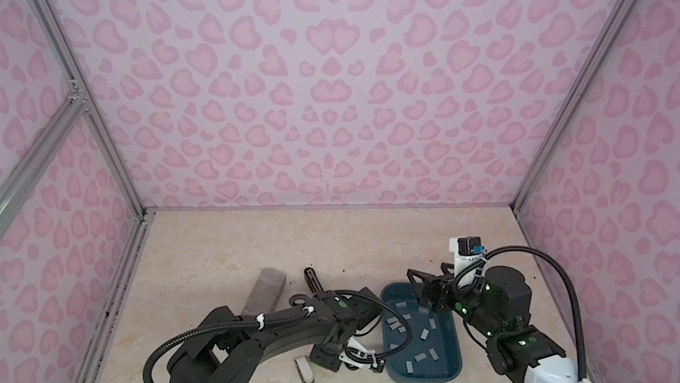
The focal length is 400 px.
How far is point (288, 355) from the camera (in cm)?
93.4
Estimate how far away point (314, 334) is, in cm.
62.2
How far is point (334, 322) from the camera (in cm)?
63.4
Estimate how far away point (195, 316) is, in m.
1.00
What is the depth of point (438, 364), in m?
0.91
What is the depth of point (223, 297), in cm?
102.1
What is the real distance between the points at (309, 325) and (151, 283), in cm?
62.9
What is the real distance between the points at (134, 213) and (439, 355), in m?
0.97
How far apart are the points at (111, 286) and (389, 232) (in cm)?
80.9
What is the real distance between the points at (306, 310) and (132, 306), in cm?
62.3
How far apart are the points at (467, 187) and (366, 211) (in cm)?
31.8
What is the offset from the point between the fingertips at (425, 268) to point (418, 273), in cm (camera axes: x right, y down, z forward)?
-3.0, 0.6, -6.0
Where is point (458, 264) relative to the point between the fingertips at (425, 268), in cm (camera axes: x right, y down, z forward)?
3.0, -1.2, -10.2
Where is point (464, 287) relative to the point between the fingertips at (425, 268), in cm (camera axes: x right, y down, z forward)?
3.9, 2.8, -10.5
